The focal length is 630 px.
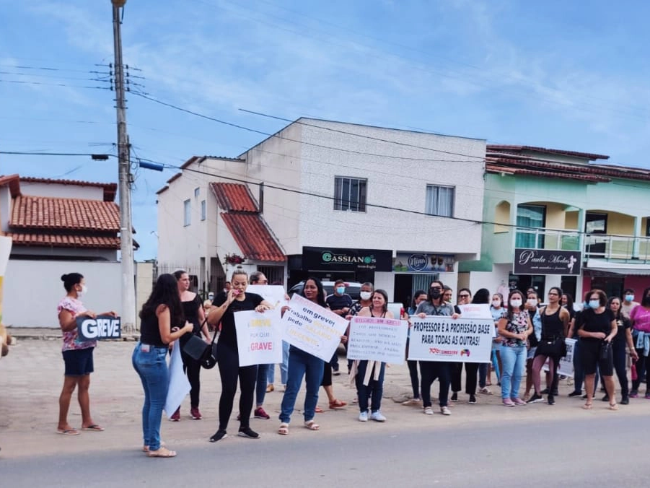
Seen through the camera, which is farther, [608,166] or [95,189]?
[608,166]

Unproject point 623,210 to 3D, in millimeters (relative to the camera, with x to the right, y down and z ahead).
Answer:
(13513, -1519, 29110)

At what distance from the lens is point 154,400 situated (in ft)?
19.5

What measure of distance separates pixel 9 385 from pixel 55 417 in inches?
105

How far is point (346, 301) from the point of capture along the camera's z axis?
10.6 m

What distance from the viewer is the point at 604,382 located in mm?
9463

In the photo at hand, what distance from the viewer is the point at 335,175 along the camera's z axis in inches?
888

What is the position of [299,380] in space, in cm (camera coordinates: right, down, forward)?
(-30, 158, 731)

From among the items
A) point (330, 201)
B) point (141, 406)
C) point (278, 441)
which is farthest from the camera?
point (330, 201)

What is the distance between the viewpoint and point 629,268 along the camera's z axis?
2823 cm

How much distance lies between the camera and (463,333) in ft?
29.2

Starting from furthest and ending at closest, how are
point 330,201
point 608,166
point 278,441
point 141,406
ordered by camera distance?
point 608,166, point 330,201, point 141,406, point 278,441

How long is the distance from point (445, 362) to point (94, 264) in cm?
1345

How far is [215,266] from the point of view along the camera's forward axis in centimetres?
2658

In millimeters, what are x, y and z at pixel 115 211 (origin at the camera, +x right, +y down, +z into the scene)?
(-7766, -1214, 23244)

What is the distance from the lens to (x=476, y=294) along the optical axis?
10095mm

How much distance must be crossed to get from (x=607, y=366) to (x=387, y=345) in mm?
3529

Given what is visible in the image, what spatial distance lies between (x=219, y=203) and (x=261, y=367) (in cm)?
1770

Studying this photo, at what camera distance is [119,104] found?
1877 centimetres

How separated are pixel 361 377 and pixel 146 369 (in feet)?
10.1

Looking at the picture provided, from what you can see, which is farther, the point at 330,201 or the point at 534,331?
the point at 330,201

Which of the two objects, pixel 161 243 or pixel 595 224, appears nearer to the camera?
pixel 595 224

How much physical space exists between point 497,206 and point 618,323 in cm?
1757
